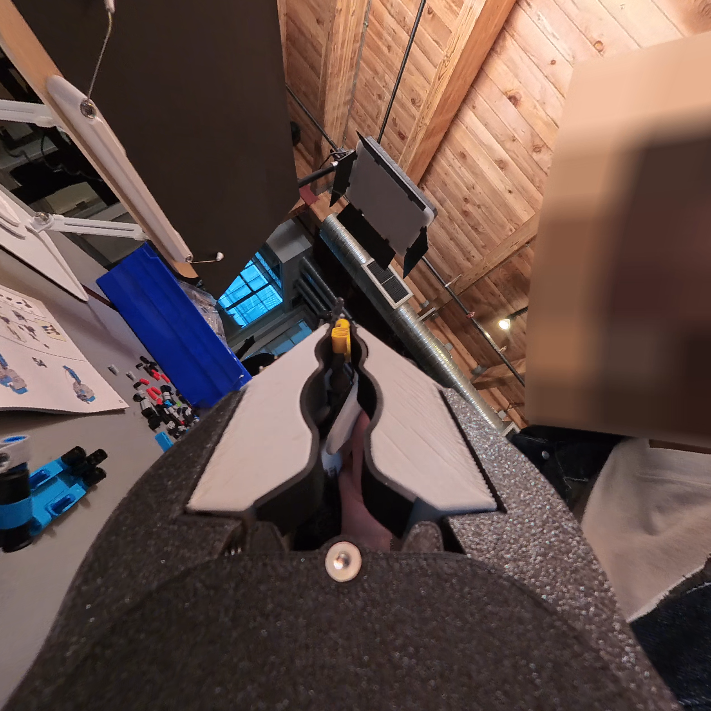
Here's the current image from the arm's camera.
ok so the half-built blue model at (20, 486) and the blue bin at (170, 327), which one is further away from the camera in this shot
The blue bin, it's more distant.

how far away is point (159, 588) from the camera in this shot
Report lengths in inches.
It's about 2.0 in away.

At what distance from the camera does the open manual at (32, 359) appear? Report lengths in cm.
20.8 cm.

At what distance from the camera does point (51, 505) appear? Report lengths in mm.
Maybe 141 mm.

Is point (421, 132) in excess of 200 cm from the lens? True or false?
True.

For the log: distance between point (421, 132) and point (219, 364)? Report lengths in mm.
Roughly 3015 mm in a straight line.

